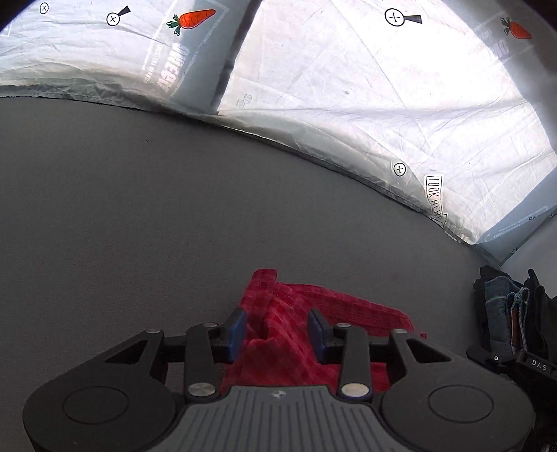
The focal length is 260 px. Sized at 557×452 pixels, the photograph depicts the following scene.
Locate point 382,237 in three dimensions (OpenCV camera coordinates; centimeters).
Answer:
(16.5, -2.6, 38.6)

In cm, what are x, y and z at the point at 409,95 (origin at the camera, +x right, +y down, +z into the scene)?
(19.5, -23.6, 29.7)

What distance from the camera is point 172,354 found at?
9.2 centimetres

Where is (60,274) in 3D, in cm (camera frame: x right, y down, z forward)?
(-20.2, 1.9, 18.0)

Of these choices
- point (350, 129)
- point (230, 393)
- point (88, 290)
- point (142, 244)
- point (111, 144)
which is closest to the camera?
point (230, 393)

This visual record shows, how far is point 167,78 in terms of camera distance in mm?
314

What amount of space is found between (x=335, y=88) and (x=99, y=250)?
35.9 cm

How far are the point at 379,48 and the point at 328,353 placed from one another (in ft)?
1.19

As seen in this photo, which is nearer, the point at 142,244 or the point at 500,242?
the point at 142,244

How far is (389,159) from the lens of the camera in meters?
0.43

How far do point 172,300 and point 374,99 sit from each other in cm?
37.3

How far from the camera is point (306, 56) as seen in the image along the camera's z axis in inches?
10.79

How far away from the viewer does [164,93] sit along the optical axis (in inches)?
13.06

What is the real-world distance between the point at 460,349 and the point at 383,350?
0.38 m

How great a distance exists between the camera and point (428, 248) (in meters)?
0.43

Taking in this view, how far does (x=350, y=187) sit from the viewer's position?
0.42 meters

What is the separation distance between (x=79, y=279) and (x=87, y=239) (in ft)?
0.14

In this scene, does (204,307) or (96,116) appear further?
(96,116)

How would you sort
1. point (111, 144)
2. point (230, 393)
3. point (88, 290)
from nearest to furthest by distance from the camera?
point (230, 393), point (88, 290), point (111, 144)

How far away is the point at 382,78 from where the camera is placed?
28.4 cm

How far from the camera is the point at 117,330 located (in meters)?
0.18

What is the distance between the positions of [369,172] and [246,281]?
320 millimetres

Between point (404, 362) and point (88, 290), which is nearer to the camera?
point (404, 362)
